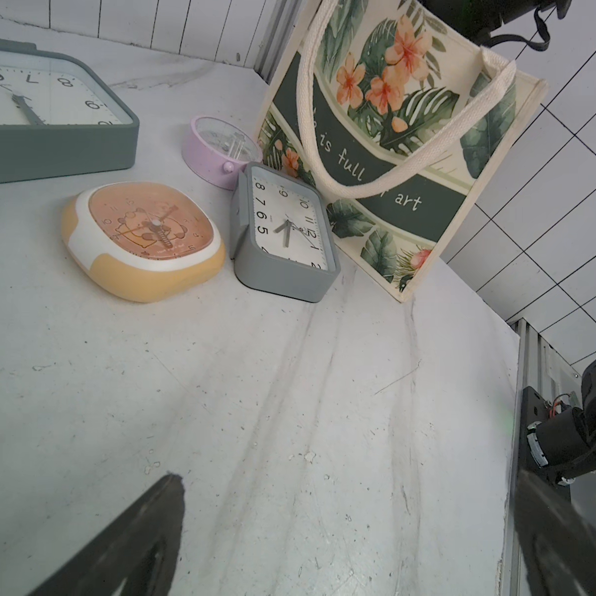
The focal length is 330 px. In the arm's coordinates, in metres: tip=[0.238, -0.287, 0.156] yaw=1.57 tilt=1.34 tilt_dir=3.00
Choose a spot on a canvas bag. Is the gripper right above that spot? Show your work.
Canvas bag: pixel (414, 129)
Where the gripper would land: (201, 581)
Gap right in the picture ≈ 0.063 m
Gap up in the picture ≈ 0.306 m
Picture right, in the arm's axes = (cos(yaw), sin(yaw)) = (cos(1.57), sin(1.57)) = (0.001, 1.000)
Picture up, in the arm's axes = (-sin(yaw), cos(yaw)) = (-1.000, 0.001)
Move = gap right * picture right + gap up * picture up = 0.063 * (0.001, 1.000) + 0.306 * (-1.000, 0.001) = (-0.306, 0.063) m
New position = tip + move = (0.238, -0.287) + (-0.306, 0.063) = (-0.068, -0.224) m
Length of the move = sqrt((-0.306)^2 + 0.063^2) = 0.312 m
Lined up (within 0.02 m)? 0.312 >= 0.02, so no
